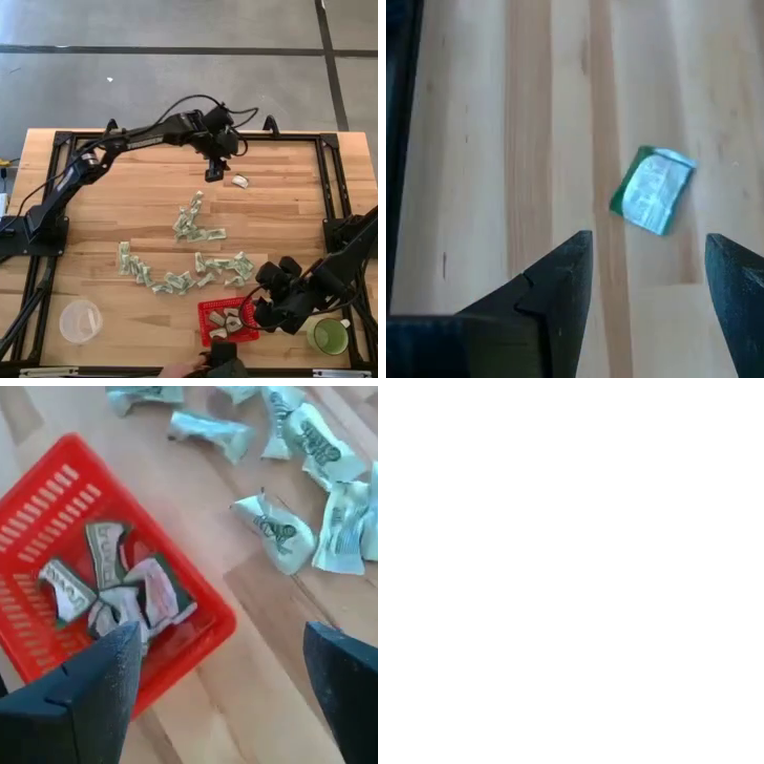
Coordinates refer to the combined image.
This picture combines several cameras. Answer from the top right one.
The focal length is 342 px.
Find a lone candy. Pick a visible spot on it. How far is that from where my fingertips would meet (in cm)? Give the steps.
Where the fingertips would meet: at (655, 251), depth ≈ 11.0 cm
Lone candy: at (652, 189), depth ≈ 20.9 cm
Ahead = object depth - fingertip depth = 20.9 - 11.0 = 9.9 cm
Right of the fingertips ≈ 0.8 cm
Down from the fingertips ≈ -2.1 cm
Straight-line distance = sqrt(ahead^2 + right^2 + down^2) = sqrt(9.9^2 + 0.8^2 + (-2.1)^2) = 10.2 cm
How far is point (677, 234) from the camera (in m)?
0.202
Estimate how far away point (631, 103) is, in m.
0.226
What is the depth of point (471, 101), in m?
0.231
